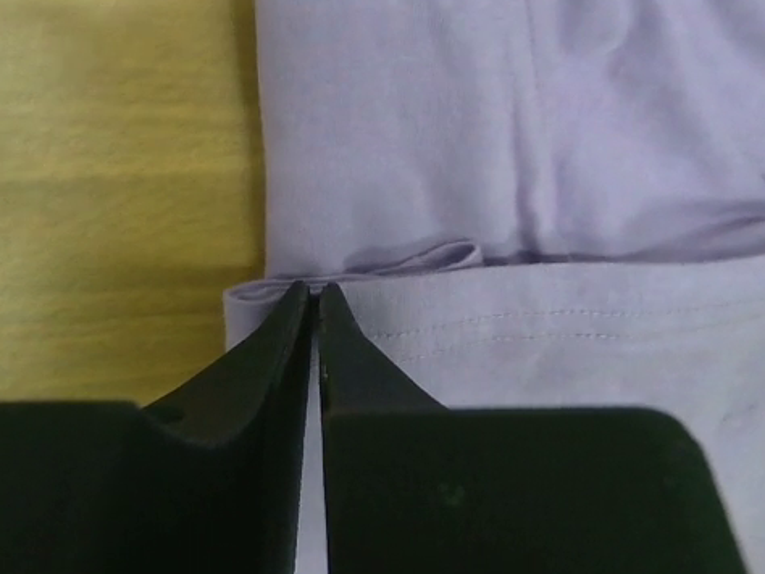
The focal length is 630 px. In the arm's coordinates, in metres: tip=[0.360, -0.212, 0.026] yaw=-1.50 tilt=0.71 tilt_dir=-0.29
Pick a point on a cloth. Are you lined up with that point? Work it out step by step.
Cloth: at (555, 49)
Spot straight below the gripper: (304, 286)
Offset right in the picture ≈ 0.066 m
Offset up in the picture ≈ 0.058 m
Picture right, in the arm's axes = (cos(yaw), sin(yaw)) = (cos(-1.50), sin(-1.50)) = (0.071, -0.997)
Picture up, in the arm's axes = (-sin(yaw), cos(yaw)) = (0.997, 0.071)
Move = offset right × picture right + offset up × picture up = 0.066 × (0.071, -0.997) + 0.058 × (0.997, 0.071) = (0.063, -0.062) m
Target = tip + move = (0.360, -0.212) + (0.063, -0.062) = (0.423, -0.274) m
Distance to move = √(0.063² + (-0.062)²) = 0.088 m
Lined up (within 0.02 m)? 0.088 ≥ 0.02, so no
